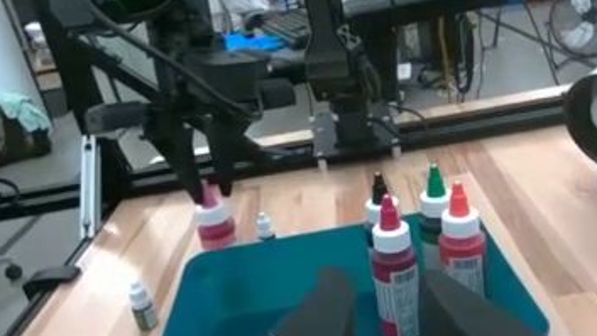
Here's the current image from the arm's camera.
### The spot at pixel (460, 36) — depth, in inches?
84.7in

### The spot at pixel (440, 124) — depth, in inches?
32.7in

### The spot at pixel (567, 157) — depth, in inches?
26.4in

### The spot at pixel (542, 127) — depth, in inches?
30.6in

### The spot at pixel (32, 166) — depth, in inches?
154.4in

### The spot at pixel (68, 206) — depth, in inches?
33.5in

